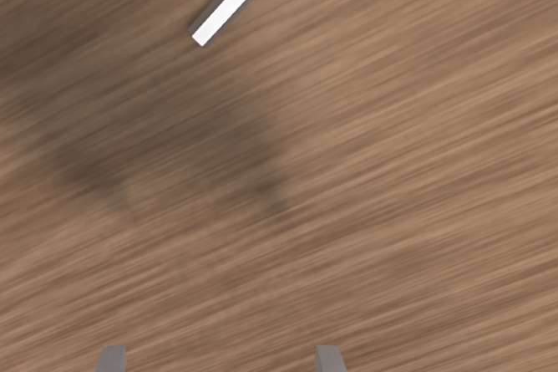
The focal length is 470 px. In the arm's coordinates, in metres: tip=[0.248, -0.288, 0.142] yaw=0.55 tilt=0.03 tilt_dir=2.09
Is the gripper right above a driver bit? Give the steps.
Driver bit: pixel (228, 5)
Where the gripper would land: (220, 240)
Offset right in the picture: about 0.002 m
Offset up in the picture: about 0.097 m
Picture right, in the arm's axes = (cos(yaw), sin(yaw)) = (cos(0.55), sin(0.55)) = (0.853, 0.523)
Picture up, in the arm's axes = (-sin(yaw), cos(yaw)) = (-0.523, 0.853)
Move = offset right * picture right + offset up * picture up = 0.002 * (0.853, 0.523) + 0.097 * (-0.523, 0.853) = (-0.049, 0.084) m
Target = tip + move = (0.248, -0.288) + (-0.049, 0.084) = (0.199, -0.204) m
Distance to move = sqrt((-0.049)^2 + 0.084^2) = 0.097 m
Lined up (within 0.02 m)? 0.097 >= 0.02, so no
